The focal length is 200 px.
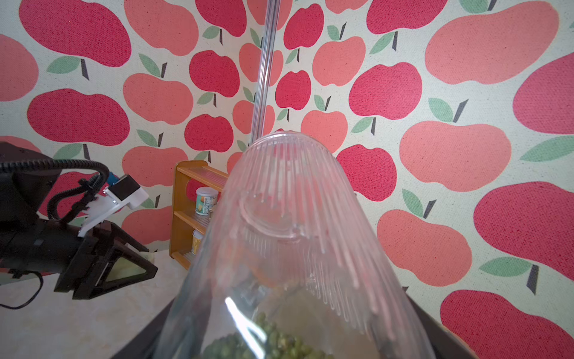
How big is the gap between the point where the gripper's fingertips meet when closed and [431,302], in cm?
52.7

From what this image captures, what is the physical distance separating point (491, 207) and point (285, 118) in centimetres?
63.4

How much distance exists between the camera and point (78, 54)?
1.661ft

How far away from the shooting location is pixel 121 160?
0.616m

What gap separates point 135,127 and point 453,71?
2.809 feet

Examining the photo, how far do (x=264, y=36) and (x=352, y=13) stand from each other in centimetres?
38.3

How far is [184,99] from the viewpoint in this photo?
0.693 m

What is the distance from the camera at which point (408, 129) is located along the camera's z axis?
19.40 inches

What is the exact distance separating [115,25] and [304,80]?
0.562 metres

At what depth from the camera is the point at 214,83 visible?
750mm

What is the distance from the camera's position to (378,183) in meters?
0.539

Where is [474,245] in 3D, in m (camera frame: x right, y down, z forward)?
(0.375, 0.135, 0.403)

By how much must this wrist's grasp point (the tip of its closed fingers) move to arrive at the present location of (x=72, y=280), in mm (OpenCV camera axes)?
(-259, 68, 144)

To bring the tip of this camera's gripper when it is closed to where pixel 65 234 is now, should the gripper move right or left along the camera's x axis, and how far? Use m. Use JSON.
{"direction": "left", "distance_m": 0.272}

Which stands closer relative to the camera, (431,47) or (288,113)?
(431,47)

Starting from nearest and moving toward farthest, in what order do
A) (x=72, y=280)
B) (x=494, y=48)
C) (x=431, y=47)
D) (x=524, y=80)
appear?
1. (x=72, y=280)
2. (x=524, y=80)
3. (x=494, y=48)
4. (x=431, y=47)

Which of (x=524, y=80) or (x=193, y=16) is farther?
(x=193, y=16)

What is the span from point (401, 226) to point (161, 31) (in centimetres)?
85.3

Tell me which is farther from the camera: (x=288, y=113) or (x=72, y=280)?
(x=288, y=113)

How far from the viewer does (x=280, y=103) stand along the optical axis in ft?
2.689

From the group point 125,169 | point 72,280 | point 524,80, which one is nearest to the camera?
point 72,280

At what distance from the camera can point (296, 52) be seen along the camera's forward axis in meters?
0.761

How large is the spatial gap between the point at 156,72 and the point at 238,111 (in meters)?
0.301

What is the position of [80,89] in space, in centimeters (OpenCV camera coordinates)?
(-54.4, -20.3, 52.4)

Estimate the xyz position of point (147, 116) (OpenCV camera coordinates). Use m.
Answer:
(-0.447, -0.167, 0.635)

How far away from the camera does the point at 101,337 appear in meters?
0.419

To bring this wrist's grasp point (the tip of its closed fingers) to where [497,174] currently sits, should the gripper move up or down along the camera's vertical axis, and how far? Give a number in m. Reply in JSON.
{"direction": "up", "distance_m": 0.049}
